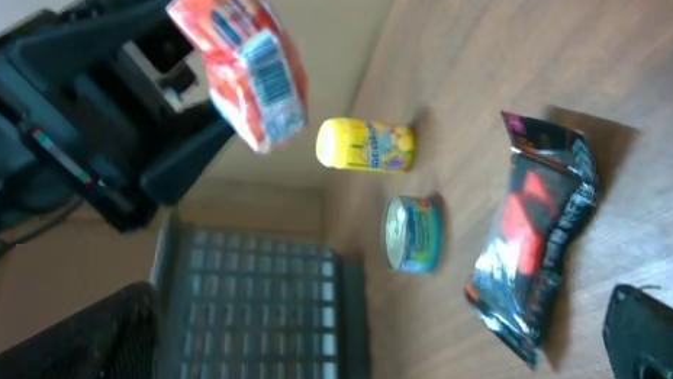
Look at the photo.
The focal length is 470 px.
### How far off is the barcode at (x=276, y=74) from the hand's fingertips?
Approximately 10.7 centimetres.

### For the next grasp on the orange-and-white packet at (x=238, y=55), shift left or shift right?
Left.

### Forward distance along the approach axis, fingertips to the orange-and-white packet at (x=238, y=55)?
Approximately 9.2 centimetres.

